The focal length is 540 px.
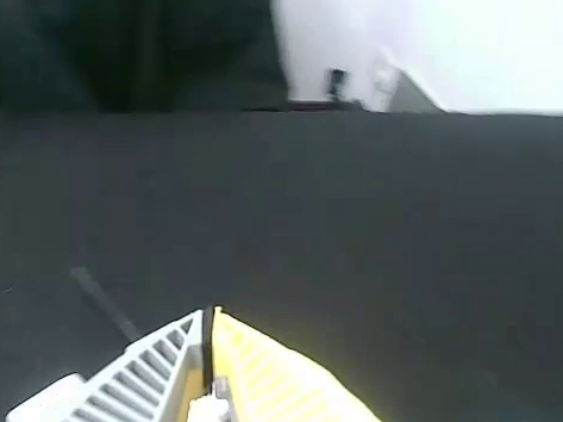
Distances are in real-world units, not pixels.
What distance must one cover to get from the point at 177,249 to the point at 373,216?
0.137 meters

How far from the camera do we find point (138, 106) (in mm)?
492

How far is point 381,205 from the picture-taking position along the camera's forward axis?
389 mm

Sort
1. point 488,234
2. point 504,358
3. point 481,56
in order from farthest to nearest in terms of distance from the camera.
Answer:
1. point 481,56
2. point 488,234
3. point 504,358

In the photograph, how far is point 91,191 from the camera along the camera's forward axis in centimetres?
35.8

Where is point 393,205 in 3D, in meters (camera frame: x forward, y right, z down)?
(0.390, 0.079, -0.004)

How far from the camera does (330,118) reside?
47.7cm

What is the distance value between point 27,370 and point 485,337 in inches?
9.43

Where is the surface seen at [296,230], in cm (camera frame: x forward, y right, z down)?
(35.5, 1.0, 1.3)

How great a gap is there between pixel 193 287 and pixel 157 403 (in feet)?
0.696

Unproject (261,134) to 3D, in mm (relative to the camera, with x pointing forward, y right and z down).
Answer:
(443, -17, -62)

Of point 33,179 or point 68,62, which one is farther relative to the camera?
point 68,62

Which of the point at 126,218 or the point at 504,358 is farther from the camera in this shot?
the point at 126,218

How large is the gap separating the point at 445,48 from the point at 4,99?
959mm

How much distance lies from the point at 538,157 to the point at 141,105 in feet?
1.130

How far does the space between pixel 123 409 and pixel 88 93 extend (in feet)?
1.391

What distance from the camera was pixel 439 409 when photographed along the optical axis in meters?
0.267

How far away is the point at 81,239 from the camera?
1.055 ft

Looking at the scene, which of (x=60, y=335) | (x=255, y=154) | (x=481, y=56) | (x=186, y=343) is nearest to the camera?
(x=186, y=343)

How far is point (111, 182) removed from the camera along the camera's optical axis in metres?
0.367

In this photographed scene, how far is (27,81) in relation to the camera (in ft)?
1.445

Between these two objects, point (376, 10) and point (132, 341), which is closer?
point (132, 341)

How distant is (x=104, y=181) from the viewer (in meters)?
0.368
